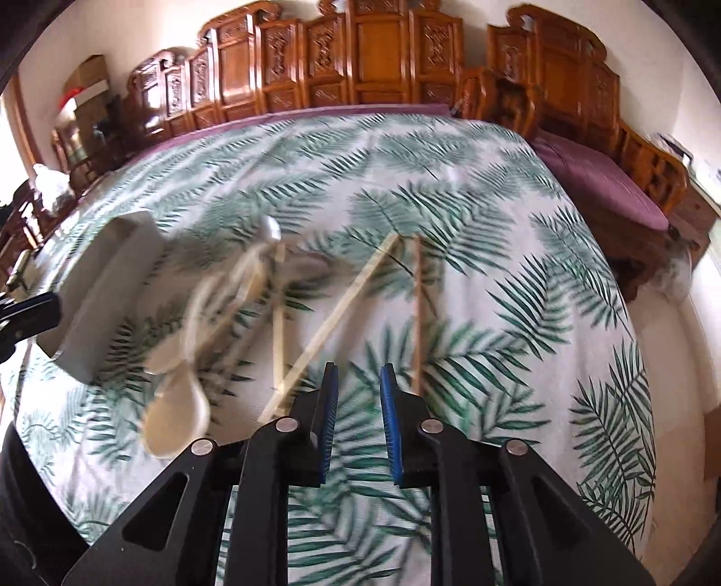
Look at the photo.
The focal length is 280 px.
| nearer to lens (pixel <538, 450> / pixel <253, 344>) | Pixel <538, 450> |
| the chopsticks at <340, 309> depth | 21 centimeters |
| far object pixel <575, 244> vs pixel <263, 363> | Pixel <575, 244> |
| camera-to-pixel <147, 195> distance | 40 centimeters |
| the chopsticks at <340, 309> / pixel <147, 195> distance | 50 centimeters |
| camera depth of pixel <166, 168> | 48 centimeters |
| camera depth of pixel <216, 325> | 20 centimeters |
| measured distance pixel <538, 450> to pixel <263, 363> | 20 centimeters |
